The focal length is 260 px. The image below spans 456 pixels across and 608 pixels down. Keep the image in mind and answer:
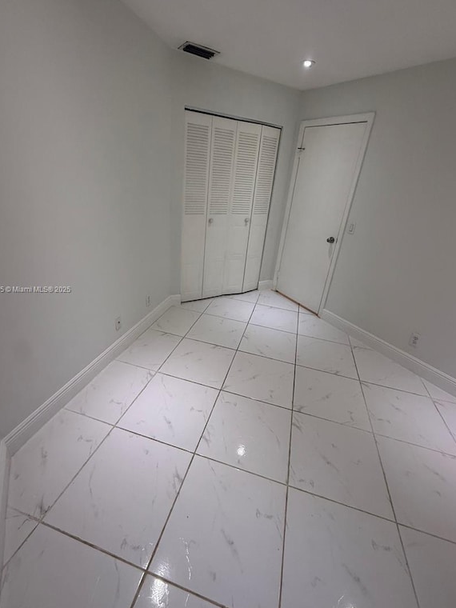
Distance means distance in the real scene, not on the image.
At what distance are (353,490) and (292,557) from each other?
1.56 ft

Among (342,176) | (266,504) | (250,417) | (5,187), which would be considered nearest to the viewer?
(5,187)

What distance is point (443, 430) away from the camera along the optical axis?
6.03 ft

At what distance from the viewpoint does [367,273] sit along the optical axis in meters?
2.53

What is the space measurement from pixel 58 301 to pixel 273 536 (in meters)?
1.64

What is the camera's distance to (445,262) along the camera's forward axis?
2.01 metres

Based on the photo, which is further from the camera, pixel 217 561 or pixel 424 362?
pixel 424 362

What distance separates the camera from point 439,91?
1819 millimetres

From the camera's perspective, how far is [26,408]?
143 centimetres

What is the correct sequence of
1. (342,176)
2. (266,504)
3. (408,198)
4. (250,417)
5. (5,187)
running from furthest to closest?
(342,176), (408,198), (250,417), (266,504), (5,187)

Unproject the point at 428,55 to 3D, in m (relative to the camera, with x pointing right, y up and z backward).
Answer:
(1.41, 1.76, -1.74)

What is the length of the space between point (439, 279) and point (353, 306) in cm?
79

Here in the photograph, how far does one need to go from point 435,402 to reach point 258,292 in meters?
2.17

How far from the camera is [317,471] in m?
1.49

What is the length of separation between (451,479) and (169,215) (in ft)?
9.39

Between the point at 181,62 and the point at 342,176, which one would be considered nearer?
the point at 181,62

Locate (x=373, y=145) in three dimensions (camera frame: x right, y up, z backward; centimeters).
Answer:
(132, 146, -228)

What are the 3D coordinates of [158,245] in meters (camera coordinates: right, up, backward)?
(-0.70, 0.60, -2.52)

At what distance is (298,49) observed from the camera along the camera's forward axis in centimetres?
180

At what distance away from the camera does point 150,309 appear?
8.77 ft

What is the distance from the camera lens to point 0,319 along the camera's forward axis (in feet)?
3.85

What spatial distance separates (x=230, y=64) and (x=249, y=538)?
3.34 m

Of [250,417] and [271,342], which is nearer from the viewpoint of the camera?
[250,417]
